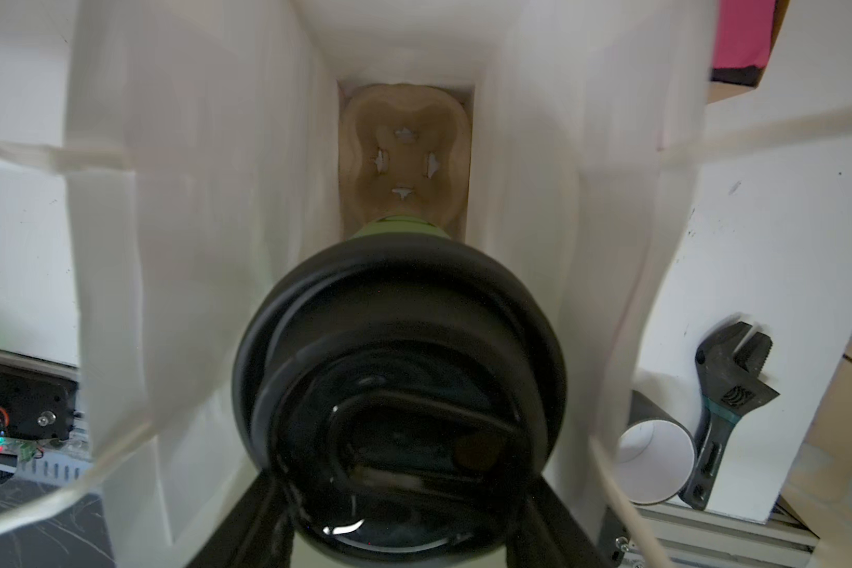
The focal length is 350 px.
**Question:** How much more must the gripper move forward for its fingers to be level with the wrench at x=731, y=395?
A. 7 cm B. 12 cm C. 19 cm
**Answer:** C

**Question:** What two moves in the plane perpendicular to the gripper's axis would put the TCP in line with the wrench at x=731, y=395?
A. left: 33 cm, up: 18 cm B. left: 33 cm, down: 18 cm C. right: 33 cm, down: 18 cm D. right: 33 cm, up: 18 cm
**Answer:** C

